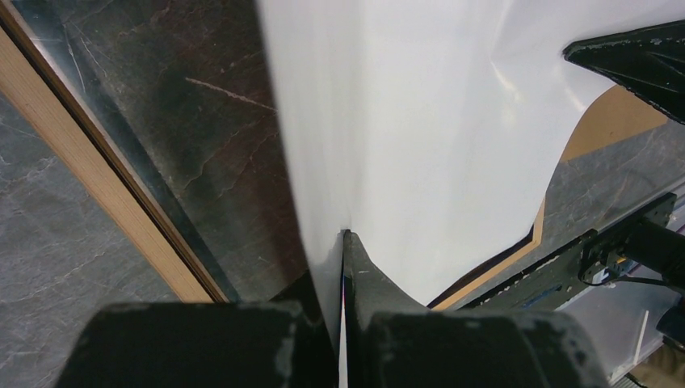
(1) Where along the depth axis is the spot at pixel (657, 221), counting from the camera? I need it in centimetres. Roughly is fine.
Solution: 55 cm
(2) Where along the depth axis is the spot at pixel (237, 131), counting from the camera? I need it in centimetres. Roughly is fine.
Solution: 23 cm
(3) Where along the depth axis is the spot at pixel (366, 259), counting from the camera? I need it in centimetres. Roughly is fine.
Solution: 11 cm
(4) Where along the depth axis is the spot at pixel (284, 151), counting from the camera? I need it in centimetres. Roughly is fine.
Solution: 25 cm
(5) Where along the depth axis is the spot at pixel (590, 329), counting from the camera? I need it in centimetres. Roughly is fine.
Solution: 63 cm
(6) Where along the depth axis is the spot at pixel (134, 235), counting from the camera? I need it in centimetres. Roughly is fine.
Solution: 19 cm
